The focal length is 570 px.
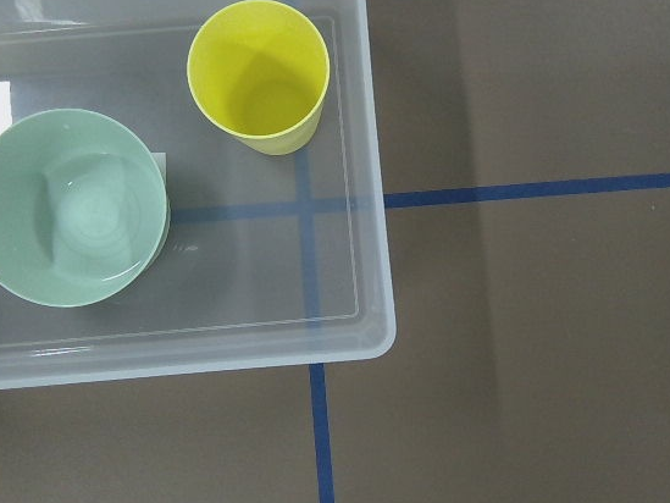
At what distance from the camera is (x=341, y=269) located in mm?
386

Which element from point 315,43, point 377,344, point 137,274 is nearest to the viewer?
point 377,344

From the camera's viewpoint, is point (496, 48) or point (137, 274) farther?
point (496, 48)

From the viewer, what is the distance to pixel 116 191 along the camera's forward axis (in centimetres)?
39.1

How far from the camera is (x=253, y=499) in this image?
1.232 feet

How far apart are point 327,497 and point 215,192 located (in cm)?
21.9

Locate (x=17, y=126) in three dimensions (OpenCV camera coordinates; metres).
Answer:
(-0.190, -0.075, 0.347)

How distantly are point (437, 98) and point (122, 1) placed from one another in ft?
0.716

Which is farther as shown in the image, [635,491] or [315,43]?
[635,491]

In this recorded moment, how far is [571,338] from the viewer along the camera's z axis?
0.380 m

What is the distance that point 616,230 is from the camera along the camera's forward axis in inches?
15.16

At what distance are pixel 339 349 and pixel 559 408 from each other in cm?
17.9

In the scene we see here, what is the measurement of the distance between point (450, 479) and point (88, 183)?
1.035 ft

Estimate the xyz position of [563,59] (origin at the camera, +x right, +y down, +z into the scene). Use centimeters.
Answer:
(16.0, -13.5, 39.4)

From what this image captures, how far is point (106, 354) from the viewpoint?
369 mm

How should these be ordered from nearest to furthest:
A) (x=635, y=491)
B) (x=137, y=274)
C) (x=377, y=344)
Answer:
1. (x=377, y=344)
2. (x=137, y=274)
3. (x=635, y=491)

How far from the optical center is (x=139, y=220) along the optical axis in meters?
0.389

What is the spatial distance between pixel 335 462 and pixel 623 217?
258 mm

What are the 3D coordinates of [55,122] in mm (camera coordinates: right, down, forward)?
(-172, -79, 358)

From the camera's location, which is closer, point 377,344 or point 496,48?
point 377,344

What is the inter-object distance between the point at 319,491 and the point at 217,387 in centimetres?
9.7

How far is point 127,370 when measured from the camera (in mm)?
285

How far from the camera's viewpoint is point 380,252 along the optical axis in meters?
0.295
